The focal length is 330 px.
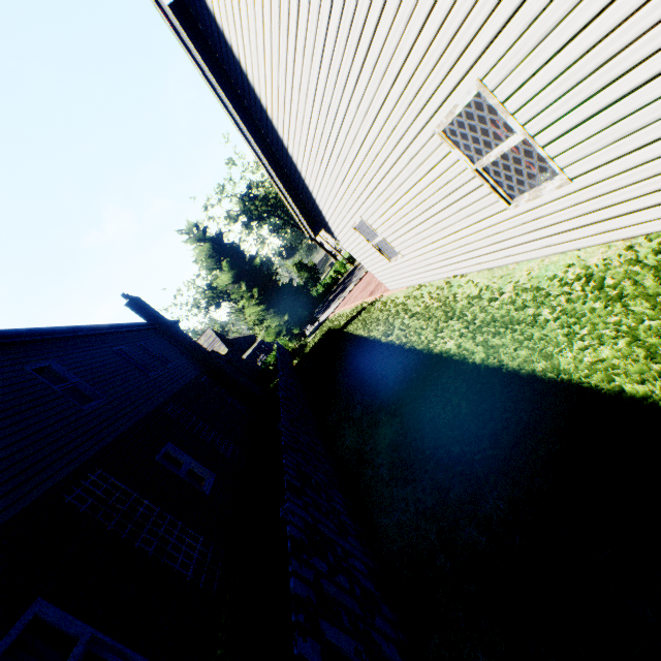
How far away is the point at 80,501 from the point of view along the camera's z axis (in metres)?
5.52

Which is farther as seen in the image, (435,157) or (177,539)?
(177,539)

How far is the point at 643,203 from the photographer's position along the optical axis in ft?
11.4

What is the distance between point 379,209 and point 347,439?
16.5 feet

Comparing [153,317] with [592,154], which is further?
[153,317]

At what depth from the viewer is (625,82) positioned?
2.76 m

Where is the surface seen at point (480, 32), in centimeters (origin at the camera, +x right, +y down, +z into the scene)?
(145, -287, 318)

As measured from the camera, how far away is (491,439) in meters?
3.24

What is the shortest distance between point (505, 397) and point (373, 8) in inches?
179

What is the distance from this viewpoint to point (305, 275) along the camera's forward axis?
44.9m

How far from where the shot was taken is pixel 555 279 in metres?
4.52

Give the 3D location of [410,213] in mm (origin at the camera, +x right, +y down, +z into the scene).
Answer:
(1628, -2384, 6723)

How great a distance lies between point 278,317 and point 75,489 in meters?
23.2

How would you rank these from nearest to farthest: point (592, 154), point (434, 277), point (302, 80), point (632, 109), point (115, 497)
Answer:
point (632, 109), point (592, 154), point (302, 80), point (115, 497), point (434, 277)

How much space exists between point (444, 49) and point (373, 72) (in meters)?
1.20

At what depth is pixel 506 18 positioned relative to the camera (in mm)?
2949

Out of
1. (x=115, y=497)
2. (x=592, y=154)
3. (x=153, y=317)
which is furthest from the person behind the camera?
(x=153, y=317)

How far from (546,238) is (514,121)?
6.02ft

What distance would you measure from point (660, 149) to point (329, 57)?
4154 millimetres

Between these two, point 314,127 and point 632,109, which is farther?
point 314,127

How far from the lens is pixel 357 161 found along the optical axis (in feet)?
21.3

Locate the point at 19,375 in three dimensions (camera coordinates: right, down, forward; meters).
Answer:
(-6.65, 0.96, 7.06)

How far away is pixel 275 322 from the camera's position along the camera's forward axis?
28078mm
